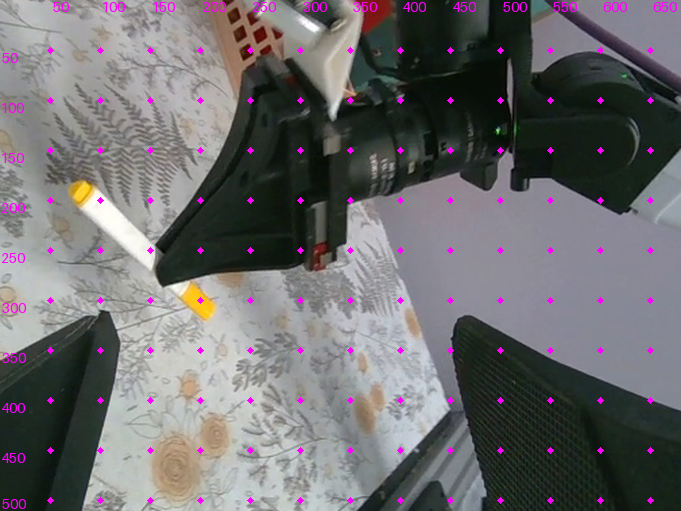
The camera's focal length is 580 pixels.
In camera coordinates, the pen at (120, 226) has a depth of 279 mm.
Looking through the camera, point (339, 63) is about 258 mm away.
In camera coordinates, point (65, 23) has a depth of 395 mm.
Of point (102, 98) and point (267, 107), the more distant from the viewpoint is point (102, 98).
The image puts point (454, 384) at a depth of 830 mm.
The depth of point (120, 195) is 386 mm.
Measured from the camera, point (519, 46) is 295 mm away.
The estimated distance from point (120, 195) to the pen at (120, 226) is 117 mm.
